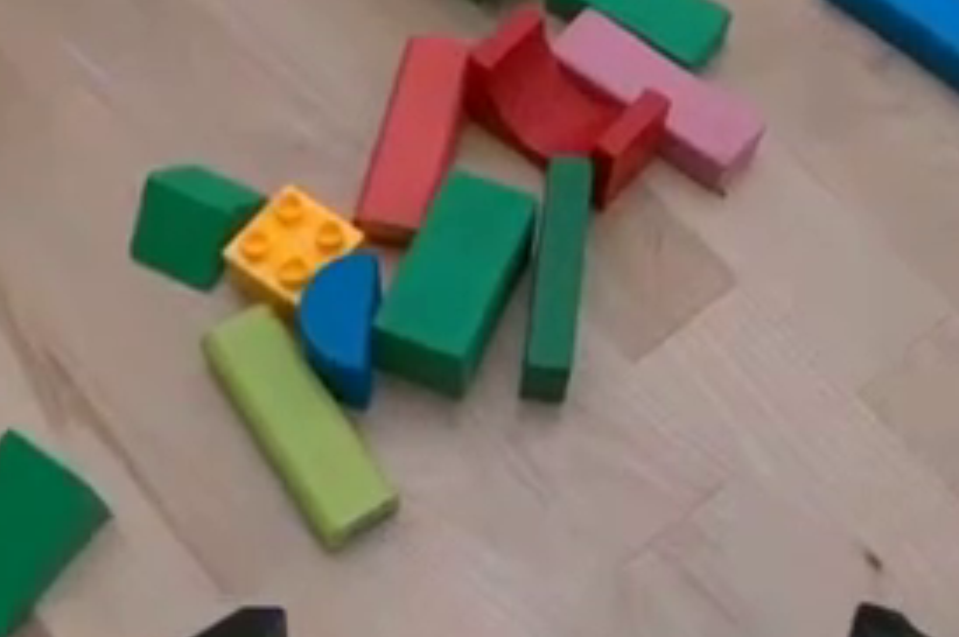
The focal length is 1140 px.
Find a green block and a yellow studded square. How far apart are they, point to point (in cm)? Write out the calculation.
Green block: pixel (29, 512), depth ≈ 32.2 cm
Yellow studded square: pixel (295, 236), depth ≈ 35.0 cm
Gap across the image ≈ 11.0 cm
Depth gap = 35.0 − 32.2 = 2.8 cm
Total distance = √(gap across the image² + depth gap²) = √(11.0² + 2.8²) = 11.4 cm
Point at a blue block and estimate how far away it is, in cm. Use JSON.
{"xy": [911, 5], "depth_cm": 39.0}
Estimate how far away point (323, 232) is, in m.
0.350
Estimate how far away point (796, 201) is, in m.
0.379
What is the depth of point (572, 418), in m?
0.350
